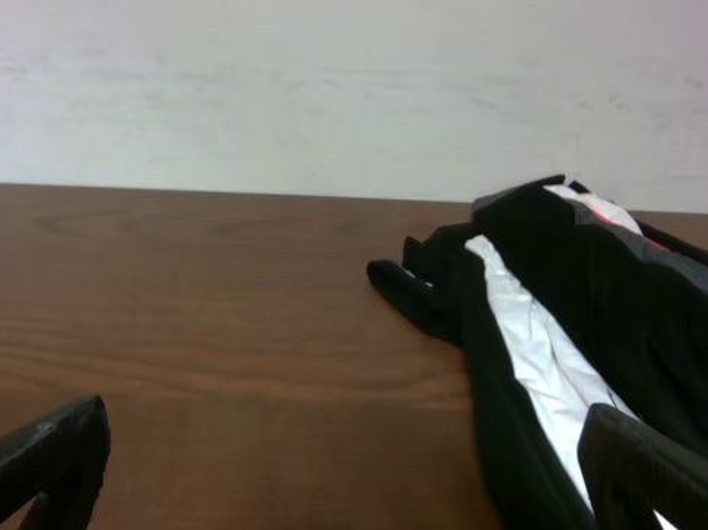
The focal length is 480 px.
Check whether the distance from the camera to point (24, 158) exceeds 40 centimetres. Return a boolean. True
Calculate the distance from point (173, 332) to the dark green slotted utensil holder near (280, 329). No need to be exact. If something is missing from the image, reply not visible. not visible
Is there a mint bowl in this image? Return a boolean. False
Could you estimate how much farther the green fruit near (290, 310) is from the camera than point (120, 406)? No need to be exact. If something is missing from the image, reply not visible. not visible
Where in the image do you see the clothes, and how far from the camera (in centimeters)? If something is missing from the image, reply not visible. (615, 325), 36 centimetres
